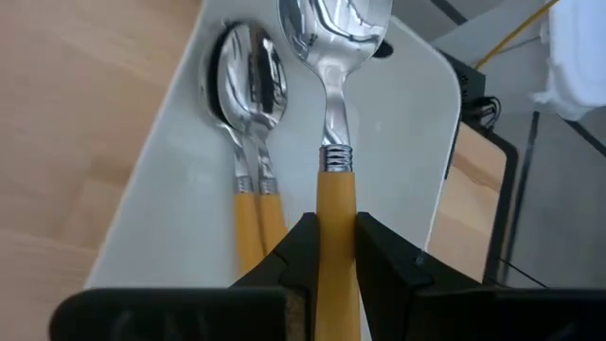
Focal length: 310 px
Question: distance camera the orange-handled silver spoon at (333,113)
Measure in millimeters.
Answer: Looks like 109mm.

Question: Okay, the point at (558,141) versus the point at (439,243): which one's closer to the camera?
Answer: The point at (439,243), by the look of it.

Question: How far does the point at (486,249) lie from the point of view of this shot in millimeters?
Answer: Somewhere near 304mm.

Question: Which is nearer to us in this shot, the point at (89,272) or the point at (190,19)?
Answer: I'd say the point at (89,272).

